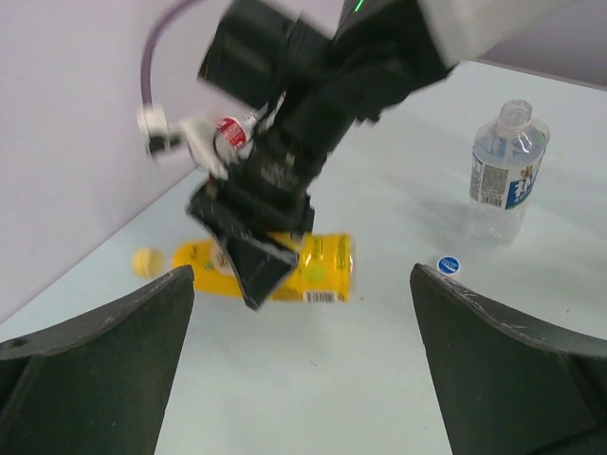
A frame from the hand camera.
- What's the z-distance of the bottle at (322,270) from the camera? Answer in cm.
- 34.5 cm
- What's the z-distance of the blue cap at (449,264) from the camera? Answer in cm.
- 47.0 cm
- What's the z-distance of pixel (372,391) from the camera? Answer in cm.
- 42.1 cm
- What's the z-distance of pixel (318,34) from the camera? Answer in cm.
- 26.0 cm
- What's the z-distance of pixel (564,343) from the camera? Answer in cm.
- 7.4 cm
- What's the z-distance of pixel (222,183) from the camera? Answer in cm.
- 29.9 cm
